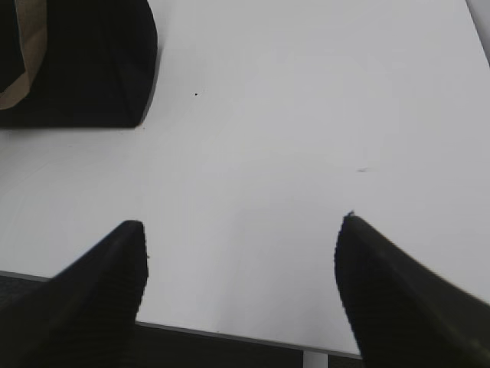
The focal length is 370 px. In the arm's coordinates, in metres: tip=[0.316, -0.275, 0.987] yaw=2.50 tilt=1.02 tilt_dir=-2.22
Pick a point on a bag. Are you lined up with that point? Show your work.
Bag: at (23, 21)
Where the gripper would land if lowered vertically: (237, 355)
Gap right in the picture ≈ -0.181 m
Gap up in the picture ≈ 0.242 m
Picture right, in the arm's axes = (cos(yaw), sin(yaw)) = (cos(2.50), sin(2.50)) = (-0.801, 0.598)
Picture up, in the arm's axes = (-sin(yaw), cos(yaw)) = (-0.598, -0.801)
Move = gap right · picture right + gap up · picture up = -0.181 · (-0.801, 0.598) + 0.242 · (-0.598, -0.801) = (0.000, -0.302) m
Target = tip + move = (0.316, -0.275) + (0.000, -0.302) = (0.316, -0.577) m
Distance to move = √(0.000² + (-0.302)²) = 0.302 m
Lined up (within 0.02 m)? 0.302 ≥ 0.02, so no
